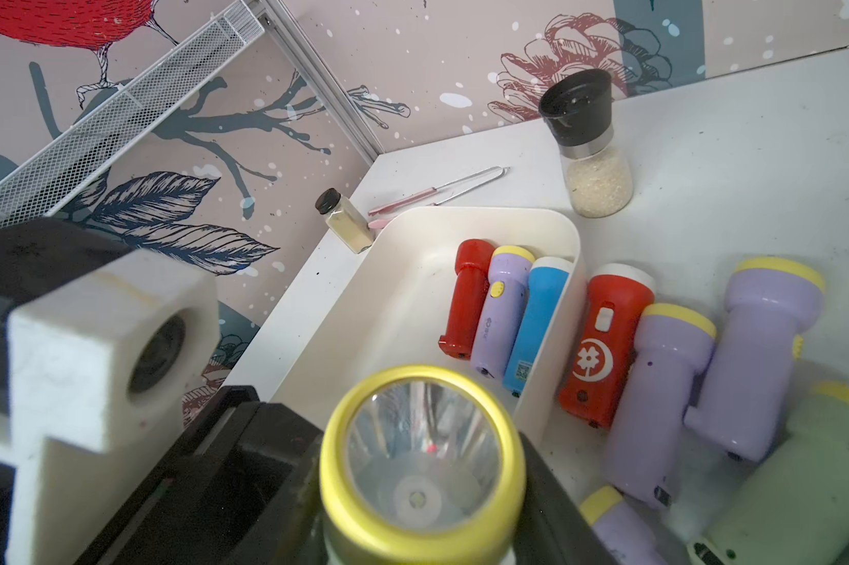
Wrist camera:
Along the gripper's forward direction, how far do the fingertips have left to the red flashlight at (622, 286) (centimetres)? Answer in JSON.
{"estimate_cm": 17.1}
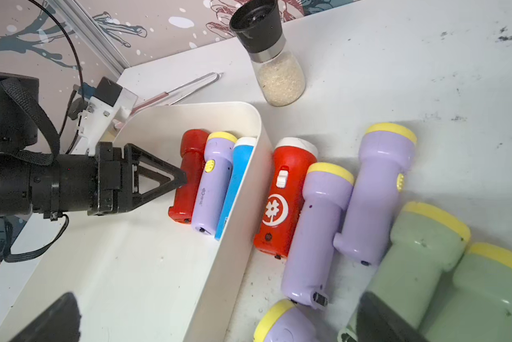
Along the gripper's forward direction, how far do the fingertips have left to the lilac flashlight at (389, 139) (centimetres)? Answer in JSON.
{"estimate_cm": 17.0}
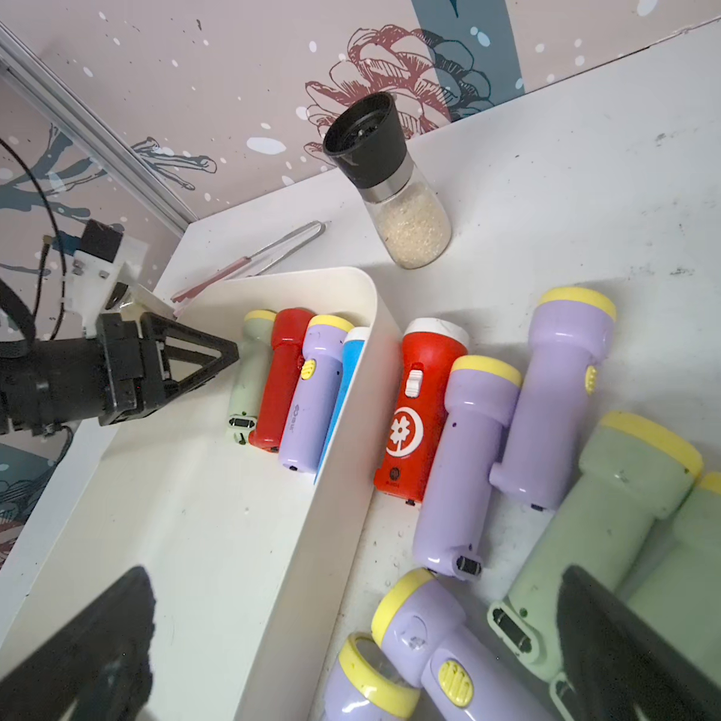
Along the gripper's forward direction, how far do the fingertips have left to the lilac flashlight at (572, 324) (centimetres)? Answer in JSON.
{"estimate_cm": 15.6}
